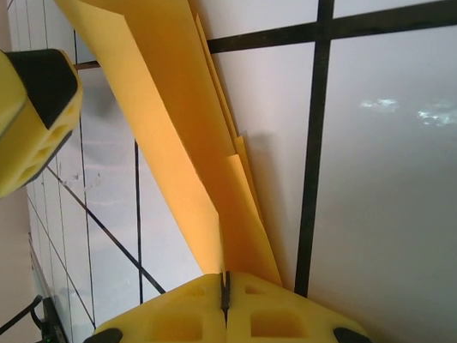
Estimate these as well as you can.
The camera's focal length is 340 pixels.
Q1. To reach the paper at (138, 27), how far do I go left or right, up or down, forward or back? No need to be exact. Tell me briefly.
A1. 3 centimetres left, 6 centimetres up and 5 centimetres forward to get there.

